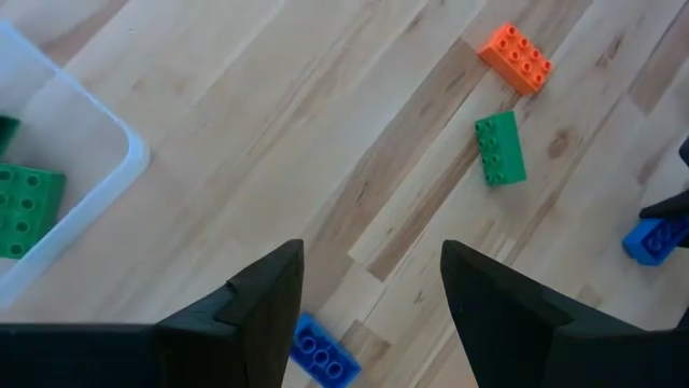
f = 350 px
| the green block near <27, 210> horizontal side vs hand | left |
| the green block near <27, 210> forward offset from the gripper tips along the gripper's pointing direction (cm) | 12.3 |
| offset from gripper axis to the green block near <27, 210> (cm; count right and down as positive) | (-23.1, 3.5) |
